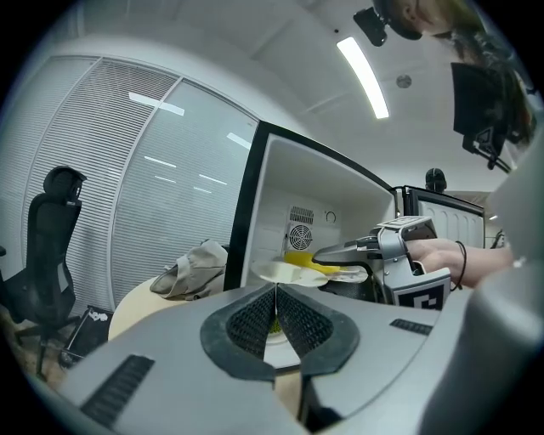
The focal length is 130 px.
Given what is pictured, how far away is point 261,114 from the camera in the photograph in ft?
4.569

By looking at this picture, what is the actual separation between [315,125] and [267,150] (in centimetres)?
278.8

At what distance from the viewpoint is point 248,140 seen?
1294mm

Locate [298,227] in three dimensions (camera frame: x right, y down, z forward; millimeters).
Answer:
(83, 29, 407)

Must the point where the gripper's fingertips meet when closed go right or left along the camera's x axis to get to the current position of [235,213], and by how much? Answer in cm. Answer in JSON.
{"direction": "left", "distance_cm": 5.7}

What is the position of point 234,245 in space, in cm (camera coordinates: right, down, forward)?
(-5.0, 3.5, 16.0)

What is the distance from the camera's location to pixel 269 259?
0.382m

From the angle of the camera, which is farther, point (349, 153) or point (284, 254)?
point (349, 153)

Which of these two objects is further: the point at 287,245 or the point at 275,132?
the point at 287,245

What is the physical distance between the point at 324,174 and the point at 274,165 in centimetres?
11.2

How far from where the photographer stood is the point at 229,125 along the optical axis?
1.146m

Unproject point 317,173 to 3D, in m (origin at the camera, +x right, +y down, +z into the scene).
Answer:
(0.097, -0.098, 0.264)

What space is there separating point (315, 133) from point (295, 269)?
273.7 cm

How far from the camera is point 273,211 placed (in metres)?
0.394

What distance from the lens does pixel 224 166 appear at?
3.729ft

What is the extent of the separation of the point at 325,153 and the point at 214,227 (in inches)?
43.19

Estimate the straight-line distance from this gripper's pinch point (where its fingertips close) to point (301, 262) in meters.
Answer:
0.220

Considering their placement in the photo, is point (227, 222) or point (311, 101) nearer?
point (227, 222)

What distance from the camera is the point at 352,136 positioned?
98.55 inches

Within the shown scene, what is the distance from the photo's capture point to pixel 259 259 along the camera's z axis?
0.373 m

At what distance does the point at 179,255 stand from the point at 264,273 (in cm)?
105.8

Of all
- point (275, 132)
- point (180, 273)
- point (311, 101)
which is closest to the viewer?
point (275, 132)

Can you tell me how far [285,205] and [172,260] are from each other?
105.1cm

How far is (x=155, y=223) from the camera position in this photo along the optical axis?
30.90 inches

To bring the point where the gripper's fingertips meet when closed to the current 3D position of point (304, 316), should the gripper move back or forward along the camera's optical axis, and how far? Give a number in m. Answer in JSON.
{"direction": "back", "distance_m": 0.039}

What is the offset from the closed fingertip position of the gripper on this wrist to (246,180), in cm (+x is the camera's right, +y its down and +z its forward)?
(-4.4, -10.6, 6.1)

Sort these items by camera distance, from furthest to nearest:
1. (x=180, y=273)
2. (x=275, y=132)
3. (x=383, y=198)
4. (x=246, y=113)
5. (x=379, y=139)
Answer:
(x=379, y=139), (x=246, y=113), (x=180, y=273), (x=383, y=198), (x=275, y=132)
